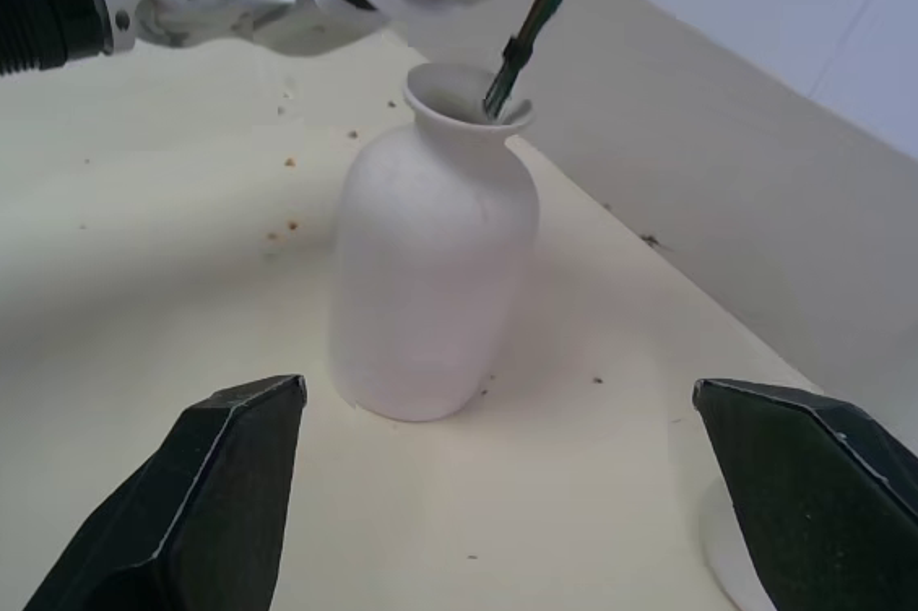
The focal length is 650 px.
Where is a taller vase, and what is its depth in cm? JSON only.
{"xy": [439, 203], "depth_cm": 22.1}
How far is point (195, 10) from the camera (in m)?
0.229
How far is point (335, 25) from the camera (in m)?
0.252
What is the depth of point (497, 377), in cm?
33.2
